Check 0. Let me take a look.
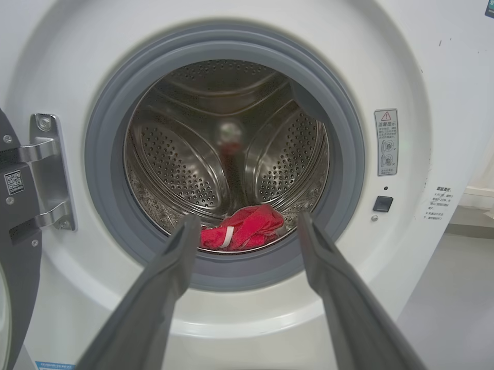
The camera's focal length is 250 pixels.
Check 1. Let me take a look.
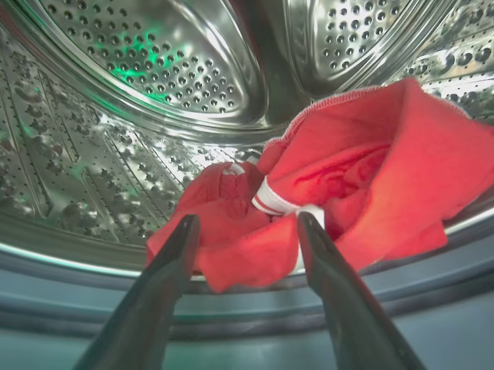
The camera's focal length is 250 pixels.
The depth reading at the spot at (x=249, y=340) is 12.8 centimetres.
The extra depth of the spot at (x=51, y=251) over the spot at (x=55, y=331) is 2.7 centimetres.
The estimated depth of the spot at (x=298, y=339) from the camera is 12.7 centimetres.
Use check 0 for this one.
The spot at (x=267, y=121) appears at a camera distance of 59.8 centimetres.
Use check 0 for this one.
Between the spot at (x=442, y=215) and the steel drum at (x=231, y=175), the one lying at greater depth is the steel drum at (x=231, y=175).
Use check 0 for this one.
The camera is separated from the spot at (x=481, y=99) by 25.9 centimetres.
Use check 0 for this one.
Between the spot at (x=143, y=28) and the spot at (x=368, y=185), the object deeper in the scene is the spot at (x=368, y=185).
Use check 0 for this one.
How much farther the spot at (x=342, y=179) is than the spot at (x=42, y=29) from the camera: 9.7 centimetres.
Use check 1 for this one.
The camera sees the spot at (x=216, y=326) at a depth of 13.3 centimetres.
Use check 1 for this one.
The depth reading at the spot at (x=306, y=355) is 12.2 centimetres.
